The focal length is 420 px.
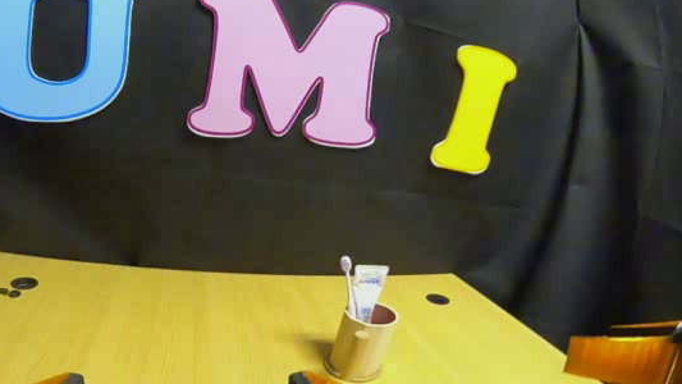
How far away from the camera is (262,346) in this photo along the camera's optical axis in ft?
1.95

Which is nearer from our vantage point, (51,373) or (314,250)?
(51,373)

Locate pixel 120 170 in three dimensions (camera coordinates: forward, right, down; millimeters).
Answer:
(622, -369, -43)

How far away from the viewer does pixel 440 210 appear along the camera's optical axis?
88.4 cm

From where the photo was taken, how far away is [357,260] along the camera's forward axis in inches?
33.75

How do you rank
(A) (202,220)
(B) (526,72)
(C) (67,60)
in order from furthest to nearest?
(B) (526,72) → (A) (202,220) → (C) (67,60)

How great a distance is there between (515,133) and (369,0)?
0.46 metres

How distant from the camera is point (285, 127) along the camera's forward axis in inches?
27.01

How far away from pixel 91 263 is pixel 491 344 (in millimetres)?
829

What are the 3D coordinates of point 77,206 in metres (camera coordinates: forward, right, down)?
(0.613, -0.460, 0.029)

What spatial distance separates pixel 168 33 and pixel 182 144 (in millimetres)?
213

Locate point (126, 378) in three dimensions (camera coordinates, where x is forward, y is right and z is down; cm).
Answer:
(43.2, -26.0, 28.4)

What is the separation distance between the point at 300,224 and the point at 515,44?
2.147ft

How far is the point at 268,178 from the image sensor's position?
28.43 inches

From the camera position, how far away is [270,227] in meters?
0.76

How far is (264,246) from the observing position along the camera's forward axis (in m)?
0.77

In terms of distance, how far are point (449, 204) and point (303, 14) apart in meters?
0.53

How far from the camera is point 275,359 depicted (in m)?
0.57

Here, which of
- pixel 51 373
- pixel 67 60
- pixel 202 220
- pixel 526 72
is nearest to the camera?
pixel 51 373

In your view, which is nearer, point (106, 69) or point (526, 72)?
point (106, 69)

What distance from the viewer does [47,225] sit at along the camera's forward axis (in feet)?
1.98

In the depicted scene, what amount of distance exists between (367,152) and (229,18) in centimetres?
36.5

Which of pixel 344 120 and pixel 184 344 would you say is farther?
pixel 344 120
